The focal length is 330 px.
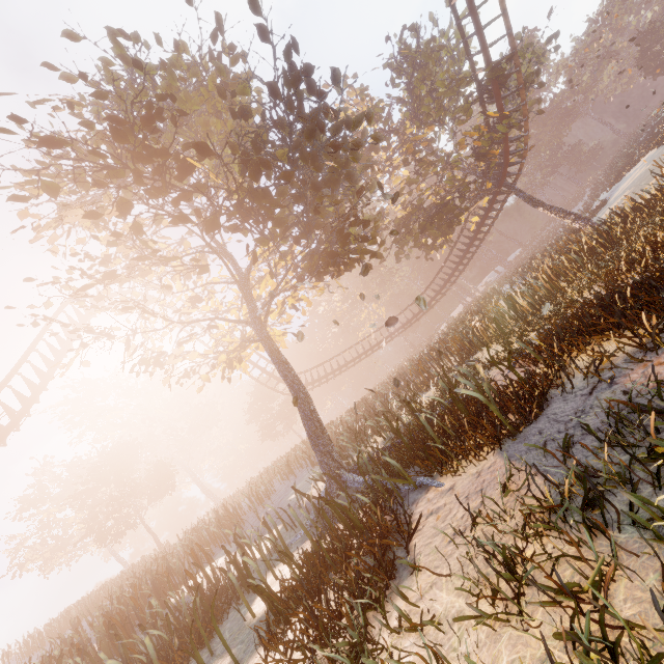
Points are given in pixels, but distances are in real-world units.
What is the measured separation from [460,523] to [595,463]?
1574mm

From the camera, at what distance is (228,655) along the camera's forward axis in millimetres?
4980

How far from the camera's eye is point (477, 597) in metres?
2.62

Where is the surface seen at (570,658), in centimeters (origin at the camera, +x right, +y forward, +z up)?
(127, 177, -174)

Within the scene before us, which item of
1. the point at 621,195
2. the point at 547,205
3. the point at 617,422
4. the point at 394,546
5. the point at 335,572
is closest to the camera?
the point at 617,422

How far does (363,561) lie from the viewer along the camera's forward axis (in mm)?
4078

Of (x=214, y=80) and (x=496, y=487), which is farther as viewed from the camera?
(x=214, y=80)

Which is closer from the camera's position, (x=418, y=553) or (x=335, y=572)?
(x=418, y=553)

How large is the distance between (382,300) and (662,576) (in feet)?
184

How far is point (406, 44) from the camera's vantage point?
21.5m

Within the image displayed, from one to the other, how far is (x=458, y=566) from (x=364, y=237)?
9.78 metres

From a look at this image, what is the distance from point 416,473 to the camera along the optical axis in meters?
5.92

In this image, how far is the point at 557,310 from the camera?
932 centimetres

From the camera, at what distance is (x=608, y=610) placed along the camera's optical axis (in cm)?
177

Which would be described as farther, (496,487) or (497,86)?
(497,86)

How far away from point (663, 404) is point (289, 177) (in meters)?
7.32

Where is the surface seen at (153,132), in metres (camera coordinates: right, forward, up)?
(-3.52, 6.53, 3.93)

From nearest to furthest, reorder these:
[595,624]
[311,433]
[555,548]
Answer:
[595,624]
[555,548]
[311,433]

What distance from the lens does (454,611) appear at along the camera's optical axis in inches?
108

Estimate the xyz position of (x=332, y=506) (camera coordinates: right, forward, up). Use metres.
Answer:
(0.01, 5.54, -2.91)

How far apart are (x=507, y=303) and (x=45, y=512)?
5376 centimetres

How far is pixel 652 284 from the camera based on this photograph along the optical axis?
17.8 feet

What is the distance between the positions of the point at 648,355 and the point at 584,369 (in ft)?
3.44
